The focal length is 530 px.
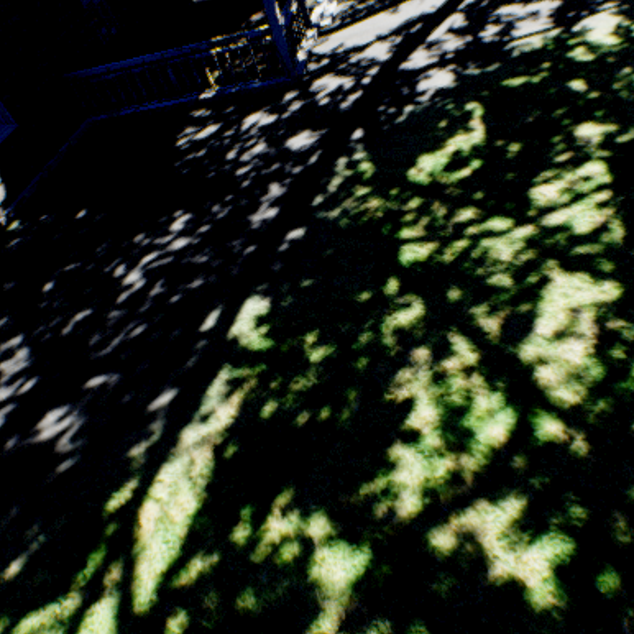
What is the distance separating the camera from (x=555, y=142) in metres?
6.94

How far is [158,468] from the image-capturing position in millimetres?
5175

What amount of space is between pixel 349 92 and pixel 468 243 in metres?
5.01

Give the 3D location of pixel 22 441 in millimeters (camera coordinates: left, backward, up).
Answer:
(3200, -5888, -1326)

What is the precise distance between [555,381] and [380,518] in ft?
6.35

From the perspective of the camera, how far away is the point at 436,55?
9730 millimetres

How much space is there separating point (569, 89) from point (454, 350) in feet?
17.1

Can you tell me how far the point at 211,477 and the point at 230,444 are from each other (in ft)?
1.13

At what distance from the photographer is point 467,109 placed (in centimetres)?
810

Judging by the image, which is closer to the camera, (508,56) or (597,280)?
(597,280)

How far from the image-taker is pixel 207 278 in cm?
695

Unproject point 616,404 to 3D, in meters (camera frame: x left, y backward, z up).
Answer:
(-2.48, -4.37, -0.71)

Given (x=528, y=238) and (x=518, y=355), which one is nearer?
(x=518, y=355)

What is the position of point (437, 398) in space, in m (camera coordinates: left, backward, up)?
(-1.11, -4.86, -0.73)

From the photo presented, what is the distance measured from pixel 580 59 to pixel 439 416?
694cm

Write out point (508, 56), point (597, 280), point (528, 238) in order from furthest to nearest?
point (508, 56) > point (528, 238) > point (597, 280)

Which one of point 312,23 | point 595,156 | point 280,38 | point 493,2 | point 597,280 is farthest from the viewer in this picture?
point 312,23

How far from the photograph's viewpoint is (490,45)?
30.9ft

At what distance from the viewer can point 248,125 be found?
32.0 feet

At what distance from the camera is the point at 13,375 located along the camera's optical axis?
667cm

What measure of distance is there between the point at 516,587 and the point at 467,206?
4330 millimetres

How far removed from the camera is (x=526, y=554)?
12.6ft

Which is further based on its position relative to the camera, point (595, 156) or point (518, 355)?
point (595, 156)
